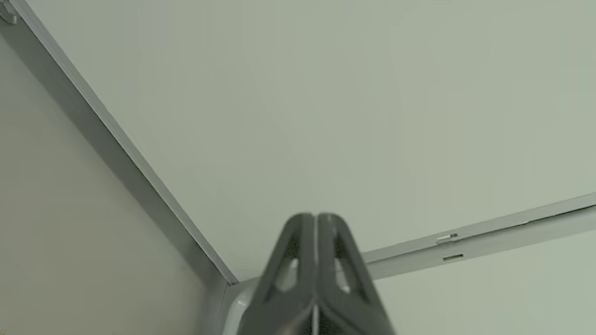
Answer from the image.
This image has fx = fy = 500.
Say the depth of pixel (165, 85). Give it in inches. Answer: about 28 inches
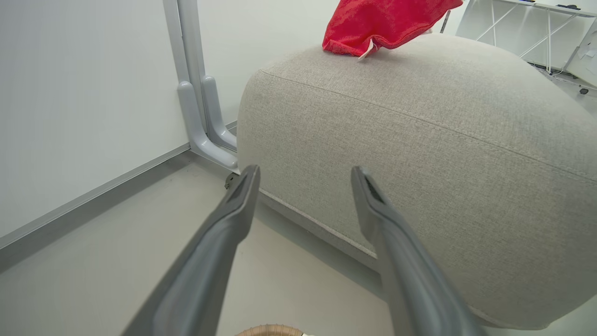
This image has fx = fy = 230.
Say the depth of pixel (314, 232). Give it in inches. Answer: about 17 inches
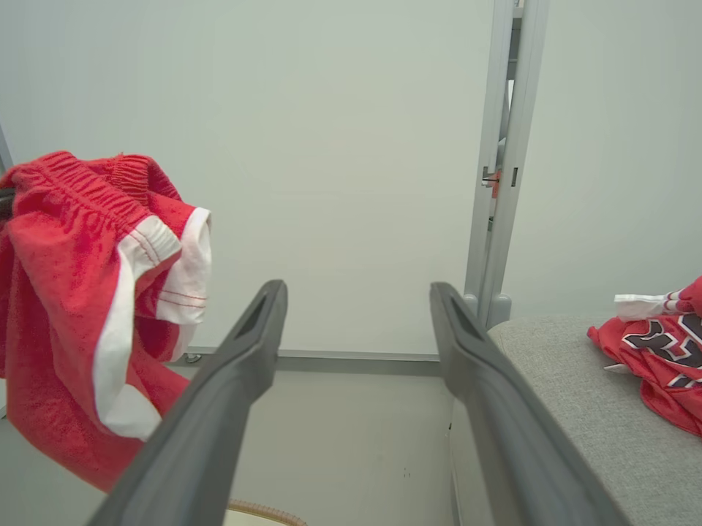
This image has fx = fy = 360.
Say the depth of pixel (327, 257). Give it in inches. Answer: about 30 inches
